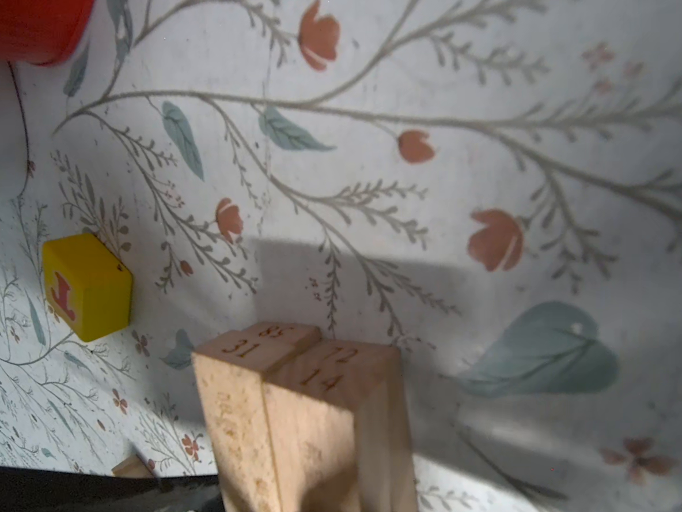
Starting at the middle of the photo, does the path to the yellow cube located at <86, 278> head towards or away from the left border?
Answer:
towards
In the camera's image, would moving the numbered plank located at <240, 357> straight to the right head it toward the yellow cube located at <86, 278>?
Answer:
no
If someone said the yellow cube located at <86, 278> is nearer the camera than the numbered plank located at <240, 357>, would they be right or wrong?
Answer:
wrong
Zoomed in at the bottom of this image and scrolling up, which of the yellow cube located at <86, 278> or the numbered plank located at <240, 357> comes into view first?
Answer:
the numbered plank
